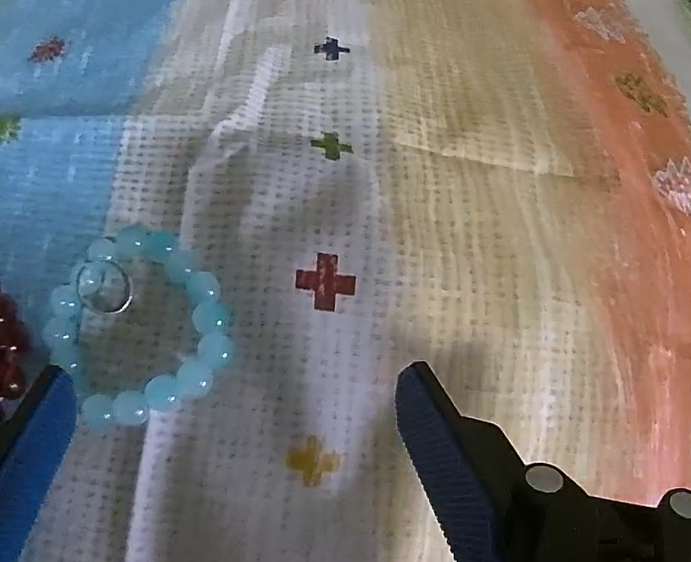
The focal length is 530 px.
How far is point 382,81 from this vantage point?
0.730 feet

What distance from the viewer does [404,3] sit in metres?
0.25

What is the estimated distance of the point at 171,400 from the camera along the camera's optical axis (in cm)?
15.5

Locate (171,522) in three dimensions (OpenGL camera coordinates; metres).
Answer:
(-0.049, -0.074, -0.142)

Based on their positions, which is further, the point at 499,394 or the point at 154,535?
the point at 499,394

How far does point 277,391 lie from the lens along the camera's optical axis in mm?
164

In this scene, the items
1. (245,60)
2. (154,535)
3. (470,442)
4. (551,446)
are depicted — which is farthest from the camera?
(245,60)

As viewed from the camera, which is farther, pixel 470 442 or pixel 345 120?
pixel 345 120

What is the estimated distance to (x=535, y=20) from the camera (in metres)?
0.27

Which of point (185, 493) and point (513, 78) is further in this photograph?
point (513, 78)

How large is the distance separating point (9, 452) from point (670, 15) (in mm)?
464

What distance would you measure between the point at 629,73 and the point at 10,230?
1.093 ft

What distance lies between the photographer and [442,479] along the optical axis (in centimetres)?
9.6

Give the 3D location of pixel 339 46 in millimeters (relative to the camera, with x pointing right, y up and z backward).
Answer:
(0, 108, -230)

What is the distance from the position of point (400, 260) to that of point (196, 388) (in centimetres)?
8.2

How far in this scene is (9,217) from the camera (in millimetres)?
175

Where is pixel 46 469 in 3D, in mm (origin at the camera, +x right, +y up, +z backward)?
(-58, -39, -89)

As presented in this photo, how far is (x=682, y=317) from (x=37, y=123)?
294 millimetres

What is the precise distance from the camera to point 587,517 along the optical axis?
7.3 cm

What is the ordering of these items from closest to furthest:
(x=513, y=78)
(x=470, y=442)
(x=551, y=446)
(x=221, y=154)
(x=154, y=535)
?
(x=470, y=442), (x=154, y=535), (x=551, y=446), (x=221, y=154), (x=513, y=78)

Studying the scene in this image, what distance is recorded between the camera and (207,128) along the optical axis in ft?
0.65

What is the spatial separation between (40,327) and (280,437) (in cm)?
9.1

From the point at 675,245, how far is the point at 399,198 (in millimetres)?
139
